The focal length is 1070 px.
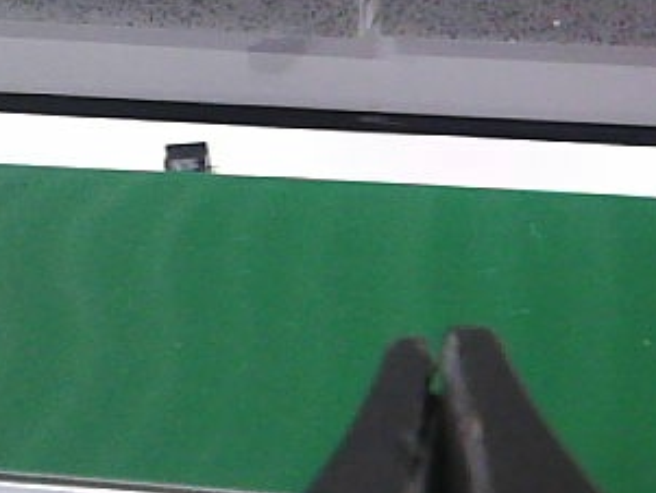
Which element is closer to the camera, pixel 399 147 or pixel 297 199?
pixel 297 199

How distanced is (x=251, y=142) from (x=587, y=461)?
34.3cm

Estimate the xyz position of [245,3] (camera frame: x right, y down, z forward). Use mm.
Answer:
(-42, -123, 543)

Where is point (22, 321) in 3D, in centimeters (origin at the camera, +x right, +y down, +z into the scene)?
(-8.9, 2.1, 33.2)

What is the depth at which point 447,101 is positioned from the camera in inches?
22.31

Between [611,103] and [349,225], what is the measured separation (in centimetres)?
23.9

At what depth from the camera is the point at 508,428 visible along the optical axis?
0.09 metres

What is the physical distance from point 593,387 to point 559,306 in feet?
0.12

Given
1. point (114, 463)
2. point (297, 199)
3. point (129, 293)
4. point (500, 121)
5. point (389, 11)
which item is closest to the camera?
point (114, 463)

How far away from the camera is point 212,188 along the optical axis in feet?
1.28

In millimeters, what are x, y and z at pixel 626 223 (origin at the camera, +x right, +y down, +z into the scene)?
(100, -7, 353)

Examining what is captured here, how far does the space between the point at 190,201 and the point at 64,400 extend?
0.10 meters

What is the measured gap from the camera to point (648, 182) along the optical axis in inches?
20.12

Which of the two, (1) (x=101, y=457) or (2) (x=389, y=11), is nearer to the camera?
(1) (x=101, y=457)

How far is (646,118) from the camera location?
54.6cm

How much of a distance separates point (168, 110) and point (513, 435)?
1.752 feet

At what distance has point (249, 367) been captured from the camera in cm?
30.6

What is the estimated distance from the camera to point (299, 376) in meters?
0.30

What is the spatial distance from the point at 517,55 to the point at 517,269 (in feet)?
0.76

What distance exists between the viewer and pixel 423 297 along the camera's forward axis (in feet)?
1.07

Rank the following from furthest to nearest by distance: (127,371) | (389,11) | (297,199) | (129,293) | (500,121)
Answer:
(500,121) → (389,11) → (297,199) → (129,293) → (127,371)

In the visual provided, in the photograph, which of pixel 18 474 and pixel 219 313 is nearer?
pixel 18 474

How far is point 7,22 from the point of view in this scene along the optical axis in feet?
1.94
